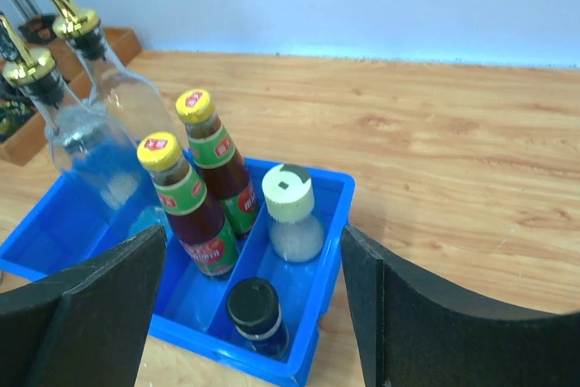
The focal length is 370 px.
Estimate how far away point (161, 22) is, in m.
0.743
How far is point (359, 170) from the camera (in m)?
0.482
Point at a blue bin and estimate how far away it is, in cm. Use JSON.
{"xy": [64, 234], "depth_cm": 45.7}
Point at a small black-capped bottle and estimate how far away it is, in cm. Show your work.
Pixel: (253, 303)
Edge pixels: (235, 326), (281, 313)
Span in the image = √((281 − 235)² + (326 − 313)²) = 48 px
Actual span ≈ 3.7 cm
Distance = focal length × actual span ÷ span in the image = 370 × 3.7 ÷ 48 = 28.5 cm
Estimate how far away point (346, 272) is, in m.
0.139
